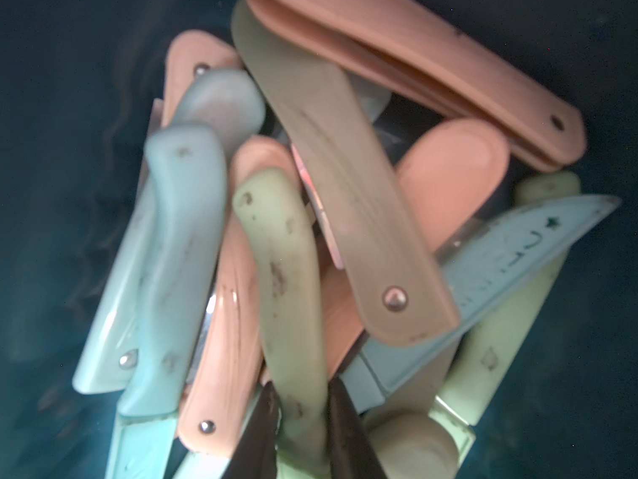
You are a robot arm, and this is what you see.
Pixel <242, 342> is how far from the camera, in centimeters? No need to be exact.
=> around 10 cm
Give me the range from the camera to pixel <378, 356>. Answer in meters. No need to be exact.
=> around 0.10 m
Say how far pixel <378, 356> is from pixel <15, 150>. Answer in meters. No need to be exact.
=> around 0.11 m
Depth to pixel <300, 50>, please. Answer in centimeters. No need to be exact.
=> around 8 cm
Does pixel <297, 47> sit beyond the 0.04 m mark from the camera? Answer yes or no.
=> yes
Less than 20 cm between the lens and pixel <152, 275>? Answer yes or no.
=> yes
